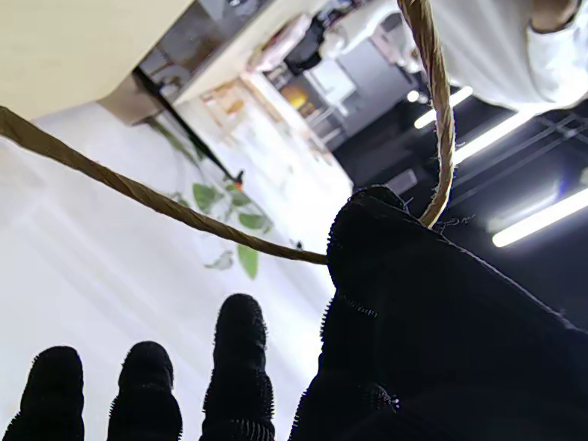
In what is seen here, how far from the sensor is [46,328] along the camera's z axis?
46.5 centimetres

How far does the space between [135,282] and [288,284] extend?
1.539 ft

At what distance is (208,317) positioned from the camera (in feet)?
2.342

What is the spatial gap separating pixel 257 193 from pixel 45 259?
0.758 m

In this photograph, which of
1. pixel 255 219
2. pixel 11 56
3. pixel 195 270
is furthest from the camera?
pixel 255 219

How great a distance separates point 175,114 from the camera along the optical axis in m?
1.121

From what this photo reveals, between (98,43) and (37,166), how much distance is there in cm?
22.1

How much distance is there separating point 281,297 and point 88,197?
1.583 ft

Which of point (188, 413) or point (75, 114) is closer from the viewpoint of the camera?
point (188, 413)

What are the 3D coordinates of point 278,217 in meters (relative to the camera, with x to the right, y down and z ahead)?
(-0.052, -0.008, 1.242)

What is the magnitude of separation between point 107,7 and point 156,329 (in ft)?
1.526

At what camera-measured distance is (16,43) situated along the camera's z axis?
1.439 ft

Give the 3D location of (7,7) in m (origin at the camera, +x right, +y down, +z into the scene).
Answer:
(-0.282, -0.211, 0.373)

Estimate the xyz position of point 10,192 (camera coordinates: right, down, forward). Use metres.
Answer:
(-0.411, -0.041, 0.545)

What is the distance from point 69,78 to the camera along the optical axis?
64.4 cm

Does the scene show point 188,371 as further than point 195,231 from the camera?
No

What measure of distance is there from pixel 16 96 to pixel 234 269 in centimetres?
51.4

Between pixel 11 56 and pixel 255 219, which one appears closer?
pixel 11 56

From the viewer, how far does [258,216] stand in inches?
44.90

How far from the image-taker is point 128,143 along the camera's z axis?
2.820 feet

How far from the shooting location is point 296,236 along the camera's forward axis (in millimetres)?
1260

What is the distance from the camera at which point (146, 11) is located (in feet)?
2.130

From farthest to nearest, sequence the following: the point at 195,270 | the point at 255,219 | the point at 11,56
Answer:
the point at 255,219, the point at 195,270, the point at 11,56
